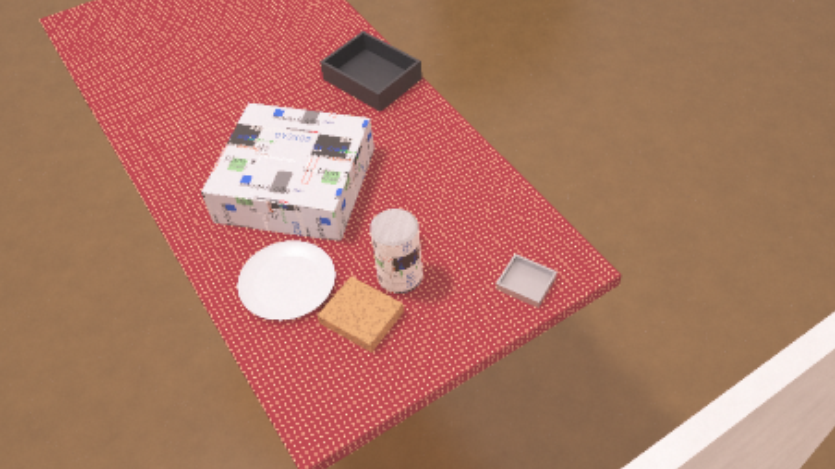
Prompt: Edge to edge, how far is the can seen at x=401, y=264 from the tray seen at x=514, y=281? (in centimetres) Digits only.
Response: 10.9

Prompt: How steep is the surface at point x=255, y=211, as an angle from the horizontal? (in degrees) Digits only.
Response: 90

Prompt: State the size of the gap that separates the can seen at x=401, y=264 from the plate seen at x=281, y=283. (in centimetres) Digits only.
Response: 6.2

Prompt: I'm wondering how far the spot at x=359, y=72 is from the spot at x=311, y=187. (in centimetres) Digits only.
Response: 35.0

